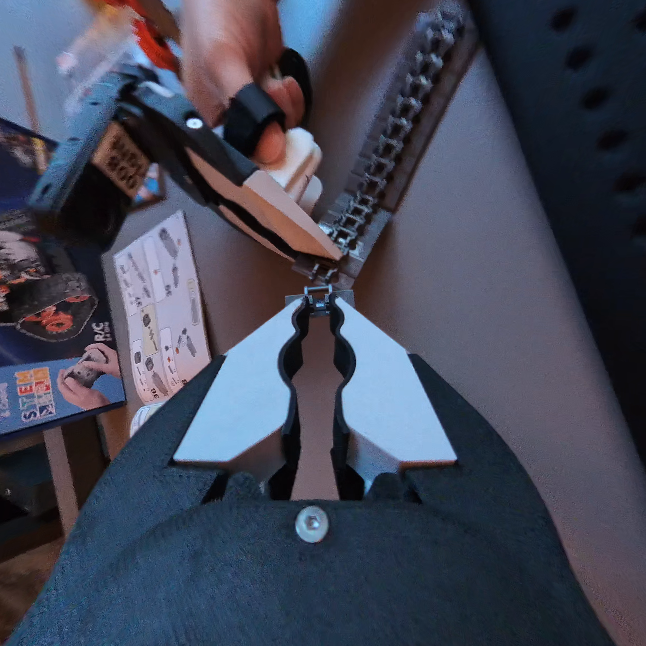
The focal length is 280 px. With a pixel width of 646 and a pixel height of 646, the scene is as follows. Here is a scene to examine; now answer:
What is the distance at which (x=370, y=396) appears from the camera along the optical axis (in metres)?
0.08

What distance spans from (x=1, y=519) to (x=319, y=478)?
167.8 cm

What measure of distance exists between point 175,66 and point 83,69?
0.18 m

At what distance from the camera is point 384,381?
8.5cm

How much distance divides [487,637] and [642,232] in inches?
6.73

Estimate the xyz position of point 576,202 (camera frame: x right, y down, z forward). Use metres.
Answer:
(0.124, -0.059, 0.140)

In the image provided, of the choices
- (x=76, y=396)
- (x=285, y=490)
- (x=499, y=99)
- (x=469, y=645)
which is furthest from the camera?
(x=76, y=396)

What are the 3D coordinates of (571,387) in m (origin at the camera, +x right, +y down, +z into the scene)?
(0.137, 0.036, 0.157)

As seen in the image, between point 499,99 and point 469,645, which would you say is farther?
point 499,99

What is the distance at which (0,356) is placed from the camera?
0.26 meters

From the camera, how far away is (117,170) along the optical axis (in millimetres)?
185

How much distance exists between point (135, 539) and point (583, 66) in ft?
0.78

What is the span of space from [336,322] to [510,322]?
112 millimetres

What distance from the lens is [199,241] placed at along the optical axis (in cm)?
27.6

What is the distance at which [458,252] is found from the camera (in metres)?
0.18

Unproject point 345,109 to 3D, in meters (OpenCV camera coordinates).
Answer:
(0.016, -0.155, 0.207)

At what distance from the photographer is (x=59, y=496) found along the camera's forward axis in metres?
0.43

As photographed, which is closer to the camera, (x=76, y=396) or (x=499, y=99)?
(x=499, y=99)

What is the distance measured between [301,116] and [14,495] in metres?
1.78

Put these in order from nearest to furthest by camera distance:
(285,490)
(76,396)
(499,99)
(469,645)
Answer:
(469,645) → (499,99) → (285,490) → (76,396)

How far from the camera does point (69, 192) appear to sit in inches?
6.34

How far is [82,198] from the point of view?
0.17 m

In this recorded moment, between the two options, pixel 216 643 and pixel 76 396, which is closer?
pixel 216 643
